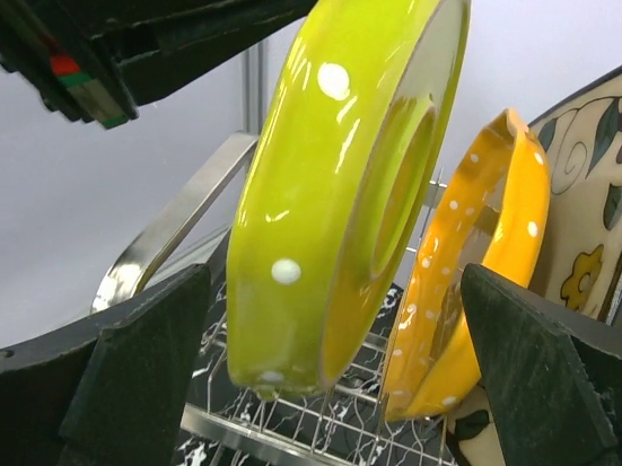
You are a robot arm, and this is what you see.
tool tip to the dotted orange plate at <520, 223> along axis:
4cm
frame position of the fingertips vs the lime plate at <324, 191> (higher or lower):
lower
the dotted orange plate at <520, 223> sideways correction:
right by 8cm
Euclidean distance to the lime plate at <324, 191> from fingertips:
5cm
